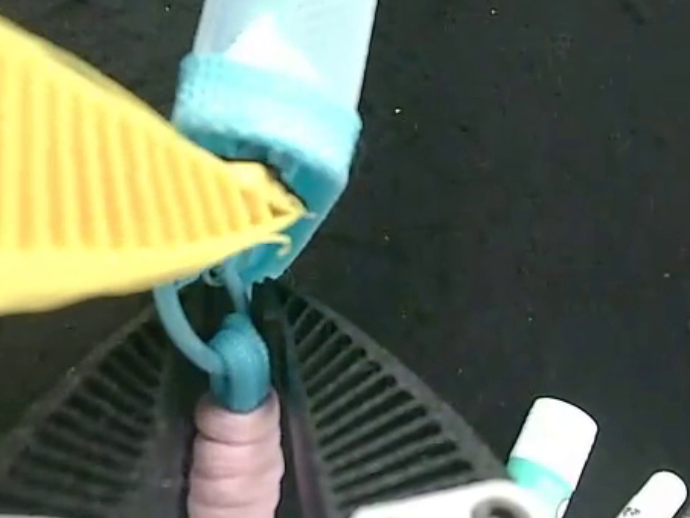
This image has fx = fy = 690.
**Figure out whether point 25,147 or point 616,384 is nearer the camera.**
Point 25,147

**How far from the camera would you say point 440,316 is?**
Approximately 9.3 inches

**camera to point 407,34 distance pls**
Approximately 10.3 inches

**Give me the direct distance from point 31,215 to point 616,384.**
Approximately 9.1 inches

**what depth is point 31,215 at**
Approximately 2.5 inches

